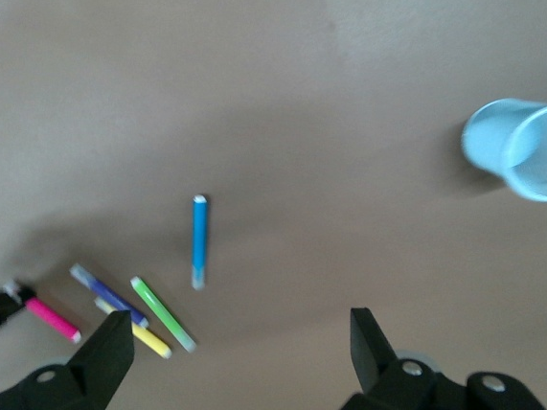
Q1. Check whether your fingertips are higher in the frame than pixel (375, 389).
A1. yes

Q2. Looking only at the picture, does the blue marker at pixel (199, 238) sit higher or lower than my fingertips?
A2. higher

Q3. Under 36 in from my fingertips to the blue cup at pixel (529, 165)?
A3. yes

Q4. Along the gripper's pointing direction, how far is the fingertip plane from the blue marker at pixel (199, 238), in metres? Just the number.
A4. 0.319

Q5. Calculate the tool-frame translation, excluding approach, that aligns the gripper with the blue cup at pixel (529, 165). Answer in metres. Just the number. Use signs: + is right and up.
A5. 0.301, 0.050

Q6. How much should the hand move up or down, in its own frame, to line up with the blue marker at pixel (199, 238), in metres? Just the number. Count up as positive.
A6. -0.051

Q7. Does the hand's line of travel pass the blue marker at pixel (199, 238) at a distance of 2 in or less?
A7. no

